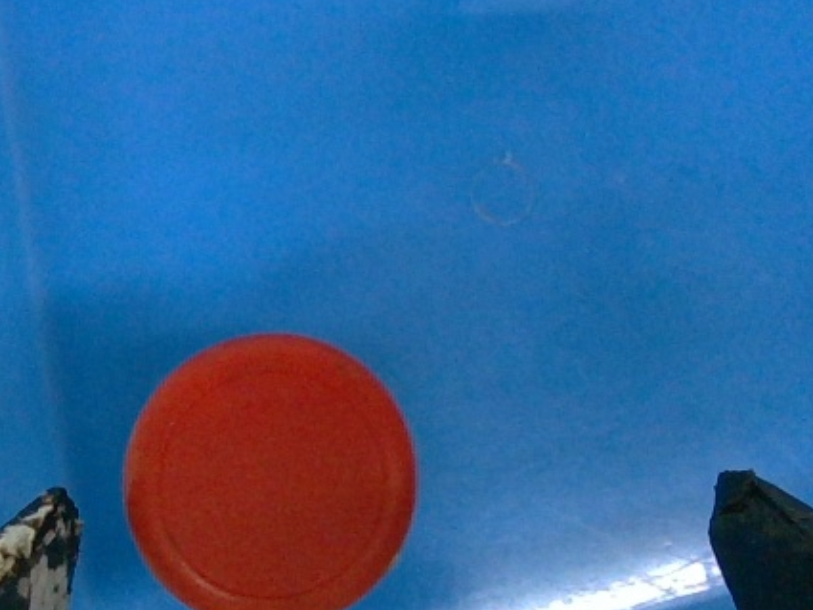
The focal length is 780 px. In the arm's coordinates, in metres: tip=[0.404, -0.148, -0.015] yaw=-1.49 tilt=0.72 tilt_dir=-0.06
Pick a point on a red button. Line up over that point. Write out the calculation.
Red button: pixel (272, 480)
Where the gripper would land: (403, 514)
Gap right in the image ≈ -0.017 m
Gap up in the image ≈ 0.004 m
Image right, in the arm's axes = (cos(yaw), sin(yaw)) = (cos(-1.49), sin(-1.49)) = (0.081, -0.997)
Image up, in the arm's axes = (-sin(yaw), cos(yaw)) = (0.997, 0.081)
Move = gap right * image right + gap up * image up = -0.017 * (0.081, -0.997) + 0.004 * (0.997, 0.081) = (0.003, 0.017) m
Target = tip + move = (0.404, -0.148) + (0.003, 0.017) = (0.407, -0.131) m
Length of the move = sqrt(0.003^2 + 0.017^2) = 0.017 m
Lined up before the move (within 0.02 m)? 0.017 < 0.02, so yes
